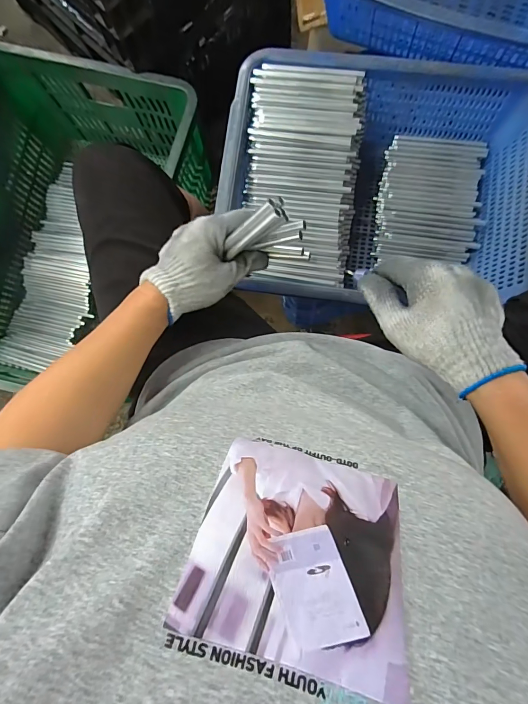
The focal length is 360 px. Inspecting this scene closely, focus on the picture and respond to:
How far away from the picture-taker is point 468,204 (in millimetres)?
573

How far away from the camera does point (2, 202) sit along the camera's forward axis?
84.1cm

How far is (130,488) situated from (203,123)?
938mm

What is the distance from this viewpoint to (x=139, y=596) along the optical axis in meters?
0.147

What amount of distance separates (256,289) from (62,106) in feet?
2.343

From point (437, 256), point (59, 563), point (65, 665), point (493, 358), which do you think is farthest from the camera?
point (437, 256)

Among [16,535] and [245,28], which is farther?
[245,28]

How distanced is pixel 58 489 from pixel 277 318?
0.683 m

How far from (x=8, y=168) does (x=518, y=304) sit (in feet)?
3.355

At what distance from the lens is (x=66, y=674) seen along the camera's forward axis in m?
0.126

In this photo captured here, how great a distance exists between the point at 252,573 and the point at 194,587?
2.4cm

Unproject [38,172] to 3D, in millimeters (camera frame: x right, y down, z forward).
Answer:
(-538, -429, 905)

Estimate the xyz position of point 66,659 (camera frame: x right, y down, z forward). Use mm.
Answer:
(-70, 110, 129)

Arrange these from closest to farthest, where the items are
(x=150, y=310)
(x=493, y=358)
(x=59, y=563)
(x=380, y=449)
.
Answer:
(x=59, y=563) < (x=380, y=449) < (x=493, y=358) < (x=150, y=310)

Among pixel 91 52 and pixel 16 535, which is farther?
pixel 91 52

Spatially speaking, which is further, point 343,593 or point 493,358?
point 493,358

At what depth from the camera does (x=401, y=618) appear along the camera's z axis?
14.5cm

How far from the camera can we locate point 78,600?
0.478 feet

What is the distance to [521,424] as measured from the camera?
246 millimetres

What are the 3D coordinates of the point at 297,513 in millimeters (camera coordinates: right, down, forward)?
(16, 76, 169)

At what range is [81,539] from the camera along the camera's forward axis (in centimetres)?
16.3

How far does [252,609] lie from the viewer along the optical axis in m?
0.146

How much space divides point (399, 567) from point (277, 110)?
0.590m
